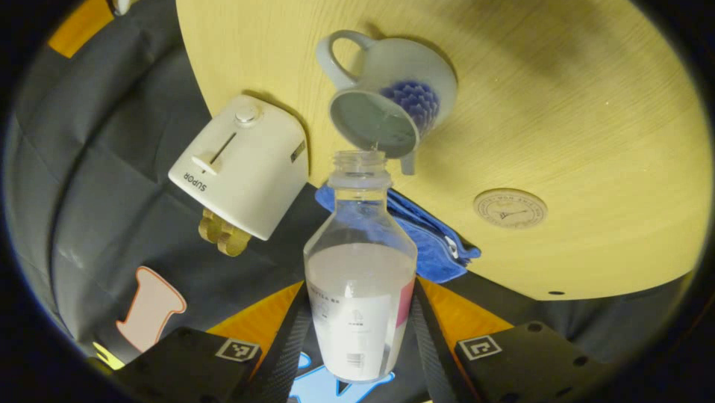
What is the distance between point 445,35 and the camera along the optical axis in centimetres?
11.8

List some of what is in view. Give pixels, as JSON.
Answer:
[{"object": "clear water bottle", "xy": [357, 268]}, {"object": "round coaster", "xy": [510, 208]}, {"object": "white teapot", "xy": [394, 95]}]

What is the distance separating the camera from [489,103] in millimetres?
156

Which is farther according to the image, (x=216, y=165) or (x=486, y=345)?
(x=216, y=165)

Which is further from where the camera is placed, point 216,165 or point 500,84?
point 216,165

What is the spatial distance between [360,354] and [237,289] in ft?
1.246

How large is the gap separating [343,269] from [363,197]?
0.039 meters

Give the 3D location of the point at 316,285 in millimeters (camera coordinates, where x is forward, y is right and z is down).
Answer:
(111, -20, 48)

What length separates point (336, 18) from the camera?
137 millimetres

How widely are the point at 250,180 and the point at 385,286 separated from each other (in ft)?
0.736

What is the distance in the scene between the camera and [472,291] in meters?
0.566

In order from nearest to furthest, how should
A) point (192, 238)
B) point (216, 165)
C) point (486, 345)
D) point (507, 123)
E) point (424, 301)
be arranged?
1. point (486, 345)
2. point (424, 301)
3. point (507, 123)
4. point (216, 165)
5. point (192, 238)

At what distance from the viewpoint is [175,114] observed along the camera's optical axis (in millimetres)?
400

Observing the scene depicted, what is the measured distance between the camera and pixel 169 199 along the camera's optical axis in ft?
1.244

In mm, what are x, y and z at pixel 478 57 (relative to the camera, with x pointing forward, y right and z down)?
(122, 86, -113)

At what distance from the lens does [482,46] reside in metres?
0.112

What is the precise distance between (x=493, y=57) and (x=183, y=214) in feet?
1.767

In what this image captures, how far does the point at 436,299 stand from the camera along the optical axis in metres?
0.112
